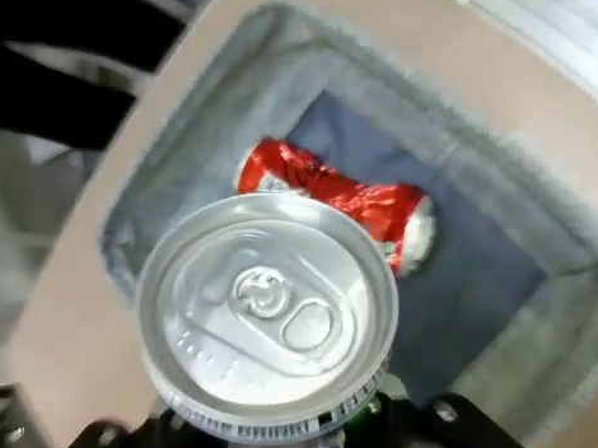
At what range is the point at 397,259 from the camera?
0.26 m

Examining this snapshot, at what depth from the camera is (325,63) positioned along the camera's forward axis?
32.0 cm

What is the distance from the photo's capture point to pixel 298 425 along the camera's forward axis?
0.08 meters

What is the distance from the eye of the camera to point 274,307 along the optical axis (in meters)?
0.09

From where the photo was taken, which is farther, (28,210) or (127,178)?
(28,210)

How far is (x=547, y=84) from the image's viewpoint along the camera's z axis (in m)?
0.27

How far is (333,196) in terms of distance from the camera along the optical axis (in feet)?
0.93

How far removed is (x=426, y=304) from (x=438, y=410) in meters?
0.20

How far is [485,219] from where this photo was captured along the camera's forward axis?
0.913 ft

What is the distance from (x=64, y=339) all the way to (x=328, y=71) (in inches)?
14.82

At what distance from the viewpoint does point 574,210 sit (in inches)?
7.63

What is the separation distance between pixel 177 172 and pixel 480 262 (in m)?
0.22

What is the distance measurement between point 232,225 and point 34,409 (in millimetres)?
514

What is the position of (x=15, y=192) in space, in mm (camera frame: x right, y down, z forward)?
(-1101, -129, 1566)

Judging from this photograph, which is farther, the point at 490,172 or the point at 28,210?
the point at 28,210

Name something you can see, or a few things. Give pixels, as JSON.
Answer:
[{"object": "dented red can", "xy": [341, 196]}]

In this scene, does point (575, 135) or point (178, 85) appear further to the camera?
point (178, 85)

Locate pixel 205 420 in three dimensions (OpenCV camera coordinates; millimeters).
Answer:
(-17, 38, 82)
